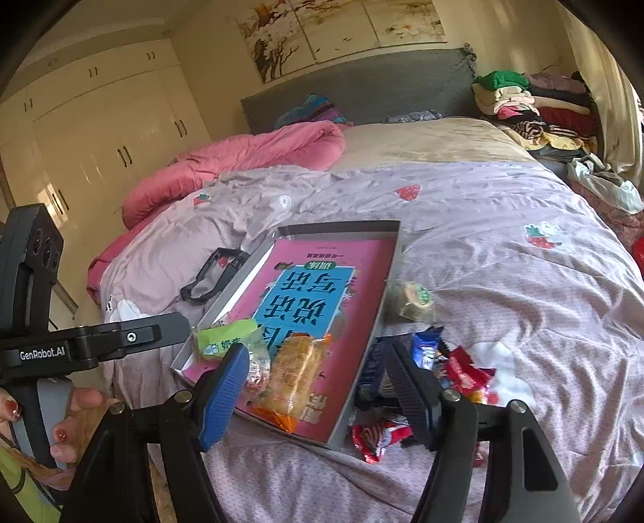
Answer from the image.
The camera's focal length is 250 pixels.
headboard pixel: 362,93
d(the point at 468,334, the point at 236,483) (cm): 27.1
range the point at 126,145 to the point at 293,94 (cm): 166.0
